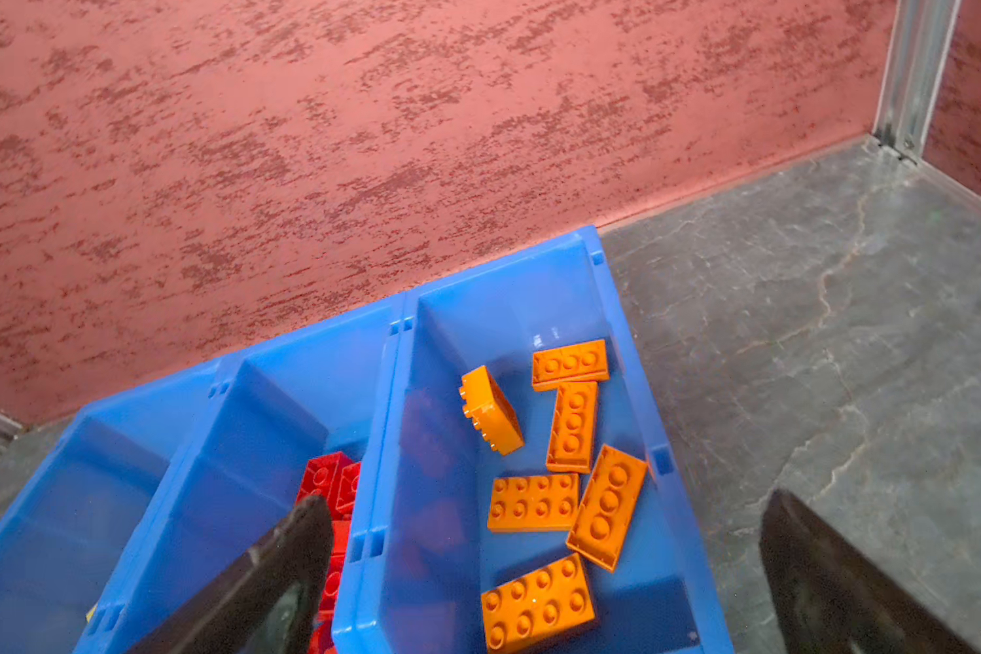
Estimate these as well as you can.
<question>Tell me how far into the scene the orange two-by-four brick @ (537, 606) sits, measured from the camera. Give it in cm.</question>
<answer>about 25.3 cm</answer>
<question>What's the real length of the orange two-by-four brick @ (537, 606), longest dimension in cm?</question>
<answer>about 6.3 cm</answer>
